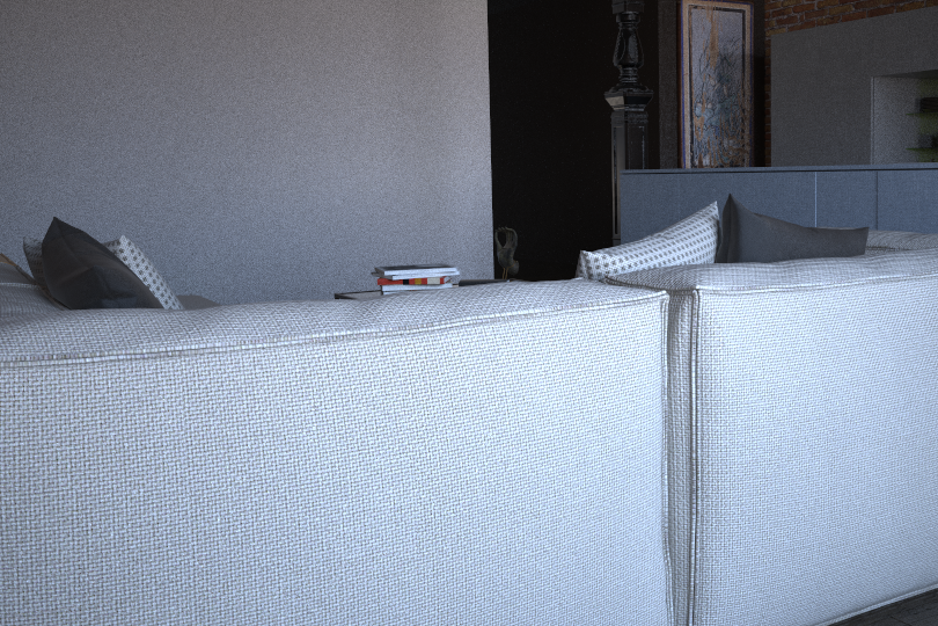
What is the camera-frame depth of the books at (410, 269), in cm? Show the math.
Edge pixels: (372, 271), (457, 269)
Physical span across the view ≈ 31.1 cm
Apparent span = √((457 − 372)² + (271 − 269)²) = 85 px
Focal length ≈ 1030 px
Distance = focal length × physical span / apparent span = 1030 × 31.1 / 85 = 376.9 cm
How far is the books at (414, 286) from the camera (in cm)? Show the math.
Edge pixels: (378, 283), (459, 282)
Physical span across the view ≈ 29.8 cm
Apparent span = √((459 − 378)² + (283 − 282)²) = 81 px
Distance = focal length × physical span / apparent span = 1030 × 29.8 / 81 = 378.9 cm
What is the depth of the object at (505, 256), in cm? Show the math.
Edge pixels: (505, 227), (508, 278)
Physical span across the view ≈ 20.2 cm
Apparent span = √((508 − 505)² + (278 − 227)²) = 51 px
Distance = focal length × physical span / apparent span = 1030 × 20.2 / 51 = 408.0 cm
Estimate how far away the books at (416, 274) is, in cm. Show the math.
Edge pixels: (373, 274), (460, 272)
Physical span across the view ≈ 31.7 cm
Apparent span = √((460 − 373)² + (274 − 272)²) = 87 px
Distance = focal length × physical span / apparent span = 1030 × 31.7 / 87 = 375.3 cm
